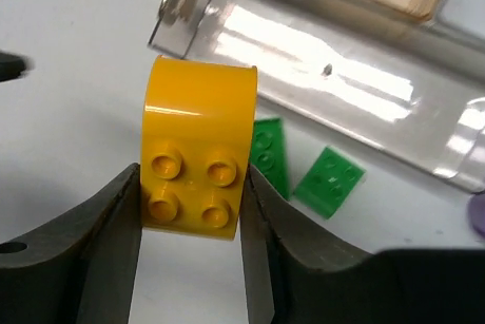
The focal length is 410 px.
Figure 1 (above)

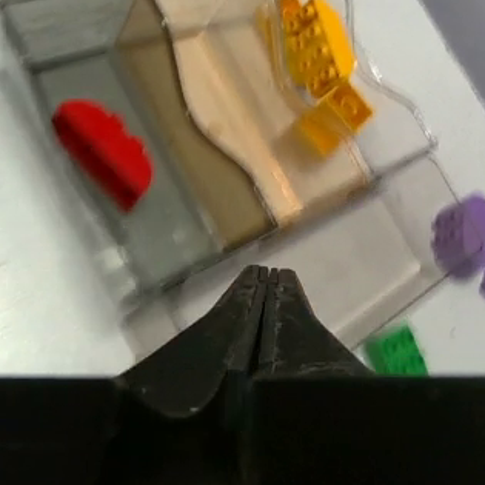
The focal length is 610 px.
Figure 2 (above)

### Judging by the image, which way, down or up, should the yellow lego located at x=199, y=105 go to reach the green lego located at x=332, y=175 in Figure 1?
down

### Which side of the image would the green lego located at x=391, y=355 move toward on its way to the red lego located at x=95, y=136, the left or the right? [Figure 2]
left

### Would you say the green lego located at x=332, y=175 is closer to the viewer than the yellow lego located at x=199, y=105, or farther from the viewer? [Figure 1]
farther

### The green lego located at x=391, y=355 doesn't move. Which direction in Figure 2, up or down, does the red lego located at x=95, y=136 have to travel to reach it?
down

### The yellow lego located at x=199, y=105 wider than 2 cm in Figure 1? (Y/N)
Y.

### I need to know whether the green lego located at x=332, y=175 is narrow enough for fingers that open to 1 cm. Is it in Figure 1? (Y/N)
N.

